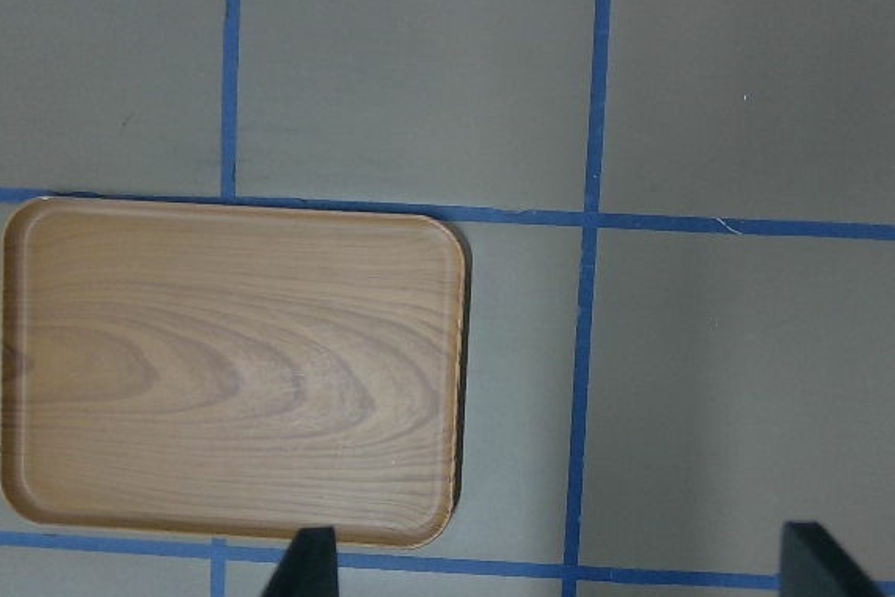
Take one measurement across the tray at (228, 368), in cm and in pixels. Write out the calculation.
Actual size: about 22.5 cm
Edges: (221, 533), (238, 208)
Size in pixels = sqrt((238 - 221)^2 + (533 - 208)^2) = 325 px
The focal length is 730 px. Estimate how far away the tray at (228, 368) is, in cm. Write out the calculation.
Distance from the camera = focal length * actual size / size in pixels = 730 * 22.5 / 325 = 50.5 cm
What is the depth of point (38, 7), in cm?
48.8
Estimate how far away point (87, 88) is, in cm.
49.0
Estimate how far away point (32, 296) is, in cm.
49.6
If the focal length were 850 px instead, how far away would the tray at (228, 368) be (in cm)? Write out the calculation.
Distance from the camera = focal length * actual size / size in pixels = 850 * 22.5 / 325 = 58.8 cm
